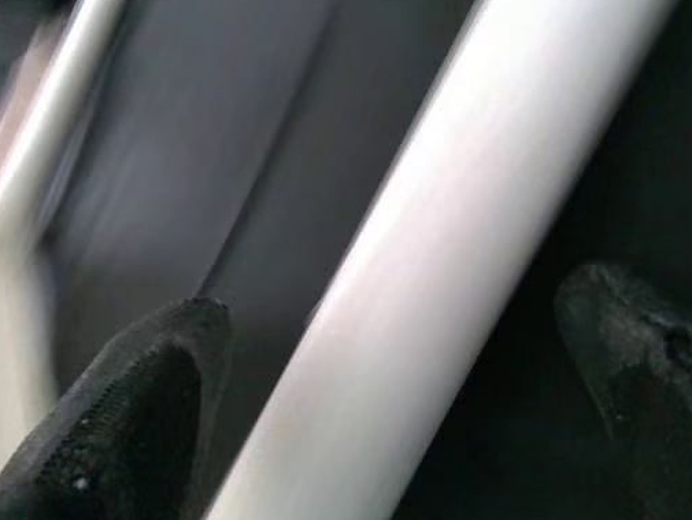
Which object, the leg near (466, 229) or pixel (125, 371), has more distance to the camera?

the leg near (466, 229)

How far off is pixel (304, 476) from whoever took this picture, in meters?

0.104 m

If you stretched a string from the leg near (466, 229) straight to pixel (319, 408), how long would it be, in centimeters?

4.2 cm

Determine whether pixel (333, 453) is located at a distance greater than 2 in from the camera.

yep

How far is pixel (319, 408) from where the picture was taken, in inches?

4.1 in

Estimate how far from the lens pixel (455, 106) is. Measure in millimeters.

103 mm

